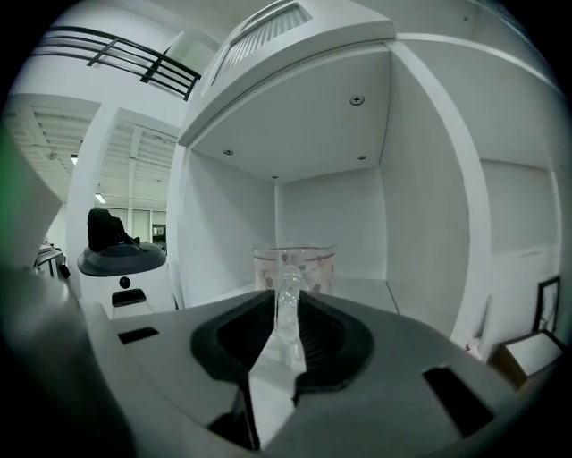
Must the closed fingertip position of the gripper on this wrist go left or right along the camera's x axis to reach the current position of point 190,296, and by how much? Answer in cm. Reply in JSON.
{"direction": "left", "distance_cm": 13.3}

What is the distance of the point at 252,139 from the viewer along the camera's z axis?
166 millimetres

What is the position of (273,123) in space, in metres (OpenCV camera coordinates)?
(-0.016, -0.123, 0.139)

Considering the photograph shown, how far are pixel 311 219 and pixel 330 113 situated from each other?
0.726ft

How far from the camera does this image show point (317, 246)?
304mm

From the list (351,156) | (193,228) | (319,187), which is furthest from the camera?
(319,187)

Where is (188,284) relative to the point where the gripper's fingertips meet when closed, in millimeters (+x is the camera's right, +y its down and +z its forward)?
(-135, 30, 52)

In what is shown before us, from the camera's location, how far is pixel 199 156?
0.175 meters

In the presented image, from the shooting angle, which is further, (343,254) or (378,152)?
(343,254)

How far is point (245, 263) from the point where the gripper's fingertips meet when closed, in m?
0.167

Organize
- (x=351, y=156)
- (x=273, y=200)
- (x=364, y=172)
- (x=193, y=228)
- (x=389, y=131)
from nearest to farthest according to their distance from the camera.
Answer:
(x=389, y=131) < (x=193, y=228) < (x=351, y=156) < (x=364, y=172) < (x=273, y=200)

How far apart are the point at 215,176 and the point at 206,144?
0.056 meters

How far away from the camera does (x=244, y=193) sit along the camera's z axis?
0.259 m

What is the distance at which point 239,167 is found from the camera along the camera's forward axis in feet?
0.790

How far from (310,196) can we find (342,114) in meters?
0.200

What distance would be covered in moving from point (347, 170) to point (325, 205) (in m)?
0.090

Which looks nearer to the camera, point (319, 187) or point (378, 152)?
point (378, 152)

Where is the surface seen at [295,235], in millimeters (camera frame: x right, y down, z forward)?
(20, 23, 333)

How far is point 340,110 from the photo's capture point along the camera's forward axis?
0.372ft

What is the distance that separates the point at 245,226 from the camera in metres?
0.260

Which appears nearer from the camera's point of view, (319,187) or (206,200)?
(206,200)

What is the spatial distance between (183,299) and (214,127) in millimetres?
236

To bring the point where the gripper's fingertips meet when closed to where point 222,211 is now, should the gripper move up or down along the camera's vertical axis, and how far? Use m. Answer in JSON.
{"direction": "up", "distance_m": 0.078}

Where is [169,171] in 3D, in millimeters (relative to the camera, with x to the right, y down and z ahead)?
(-2569, -1202, 2258)

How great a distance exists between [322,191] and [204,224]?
0.246m

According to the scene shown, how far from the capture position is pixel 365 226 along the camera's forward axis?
25.1 centimetres

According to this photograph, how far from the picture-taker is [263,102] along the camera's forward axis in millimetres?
106
